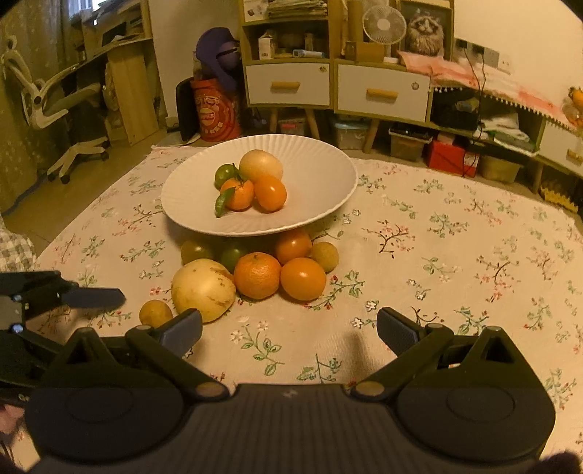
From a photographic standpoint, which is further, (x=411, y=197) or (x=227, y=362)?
(x=411, y=197)

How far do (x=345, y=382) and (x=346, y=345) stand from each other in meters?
0.028

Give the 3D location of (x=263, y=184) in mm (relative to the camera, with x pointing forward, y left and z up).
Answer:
(277, 26, 66)

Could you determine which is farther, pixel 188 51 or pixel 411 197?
pixel 188 51

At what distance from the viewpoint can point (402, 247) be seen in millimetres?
242

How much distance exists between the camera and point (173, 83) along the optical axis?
1.407m

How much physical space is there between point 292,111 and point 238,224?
1.049 meters

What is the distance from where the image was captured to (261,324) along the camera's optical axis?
0.653 feet

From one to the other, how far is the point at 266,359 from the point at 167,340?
101 mm

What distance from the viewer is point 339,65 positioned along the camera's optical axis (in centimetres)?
86.9

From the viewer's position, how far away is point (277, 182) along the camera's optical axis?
27.6cm

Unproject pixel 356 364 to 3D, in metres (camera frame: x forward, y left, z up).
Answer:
(0.165, -0.045, -0.078)

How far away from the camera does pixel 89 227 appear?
11.64 inches

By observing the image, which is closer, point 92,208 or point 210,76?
point 92,208

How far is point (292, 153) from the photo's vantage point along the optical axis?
1.121 feet

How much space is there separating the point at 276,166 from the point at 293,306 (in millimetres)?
161

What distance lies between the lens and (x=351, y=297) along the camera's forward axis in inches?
8.11

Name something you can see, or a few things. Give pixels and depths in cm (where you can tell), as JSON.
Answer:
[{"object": "big pale fruit", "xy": [204, 290], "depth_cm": 18.5}, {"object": "floral cloth", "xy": [456, 255], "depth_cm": 22.9}, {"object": "office chair", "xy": [62, 109]}]
